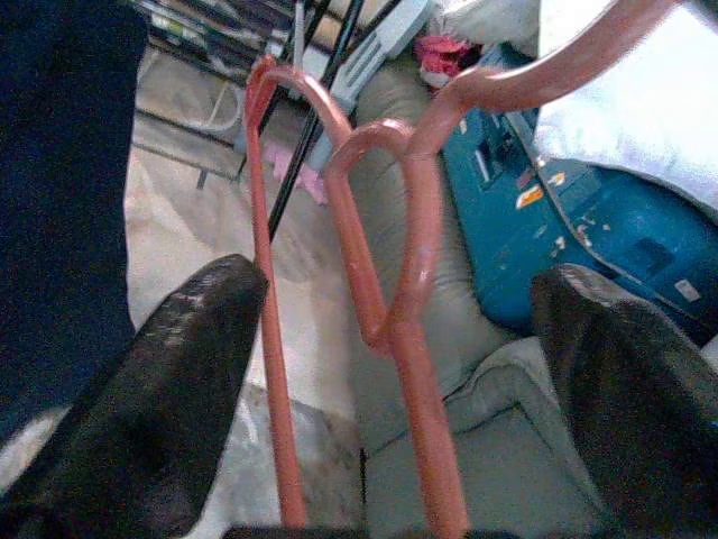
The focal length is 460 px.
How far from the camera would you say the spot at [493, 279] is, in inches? about 28 inches
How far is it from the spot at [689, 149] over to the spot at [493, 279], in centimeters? about 30 centimeters
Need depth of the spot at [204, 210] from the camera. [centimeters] about 116 centimeters
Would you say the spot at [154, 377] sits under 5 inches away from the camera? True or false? true
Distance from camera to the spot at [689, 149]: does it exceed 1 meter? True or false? false
